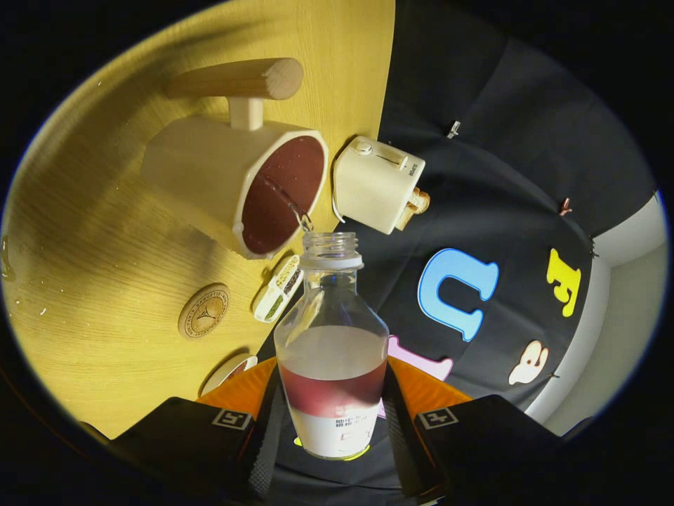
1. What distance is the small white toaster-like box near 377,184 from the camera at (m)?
0.421 meters
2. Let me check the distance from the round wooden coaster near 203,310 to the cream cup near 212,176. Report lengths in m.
0.227 meters
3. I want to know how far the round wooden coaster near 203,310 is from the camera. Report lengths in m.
0.238 meters
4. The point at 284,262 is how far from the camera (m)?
0.420 meters
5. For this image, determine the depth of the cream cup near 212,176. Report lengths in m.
0.078 meters
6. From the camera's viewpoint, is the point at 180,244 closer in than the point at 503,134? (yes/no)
Yes
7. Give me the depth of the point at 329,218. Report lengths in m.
0.621 meters
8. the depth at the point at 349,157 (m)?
0.422 meters
